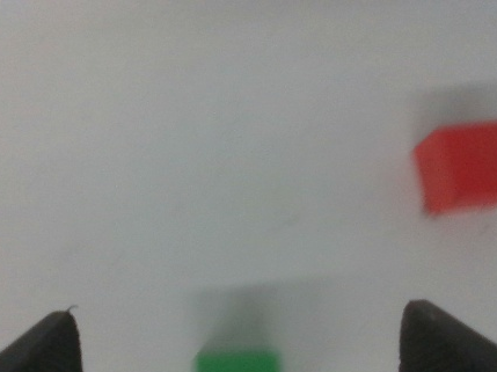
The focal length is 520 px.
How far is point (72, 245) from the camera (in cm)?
36.9
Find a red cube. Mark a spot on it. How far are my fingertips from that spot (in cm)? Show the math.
Where the fingertips would meet: pixel (241, 345), depth ≈ 11.9 cm
Red cube: pixel (468, 154), depth ≈ 32.1 cm
Ahead = object depth - fingertip depth = 32.1 - 11.9 = 20.2 cm
Right of the fingertips ≈ 14.5 cm
Down from the fingertips ≈ -6.4 cm
Straight-line distance = √(ahead² + right² + down²) = √(20.2² + 14.5² + (-6.4)²) = 25.7 cm
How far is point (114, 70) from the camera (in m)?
0.396
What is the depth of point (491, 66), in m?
0.399
